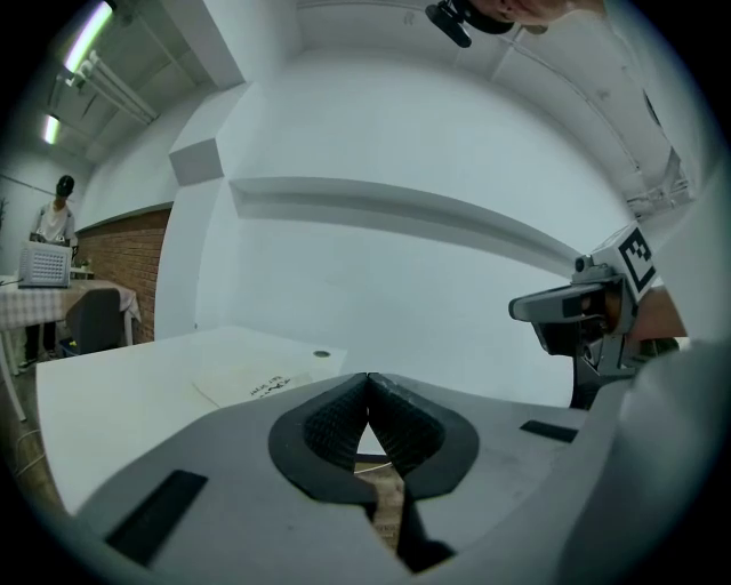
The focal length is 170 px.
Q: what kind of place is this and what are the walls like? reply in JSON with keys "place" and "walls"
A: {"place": "indoor room or workspace", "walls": "mostly plain white, with a section of brown brick on the left"}
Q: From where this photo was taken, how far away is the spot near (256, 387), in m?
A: ~0.330 meters
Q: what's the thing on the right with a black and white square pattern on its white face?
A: It's a fiducial marker cube mounted on another hand-held gripper device.
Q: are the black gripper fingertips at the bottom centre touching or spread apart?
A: Their tips are touching, so the gripper looks closed.
